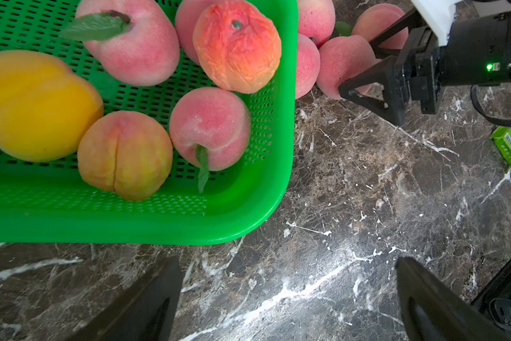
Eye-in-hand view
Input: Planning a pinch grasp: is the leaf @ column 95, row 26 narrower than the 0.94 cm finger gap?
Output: No
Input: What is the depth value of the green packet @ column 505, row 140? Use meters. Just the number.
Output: 0.428
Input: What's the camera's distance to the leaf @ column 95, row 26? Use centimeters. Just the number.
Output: 18.0
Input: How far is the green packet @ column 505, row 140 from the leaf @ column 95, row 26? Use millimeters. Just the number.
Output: 632
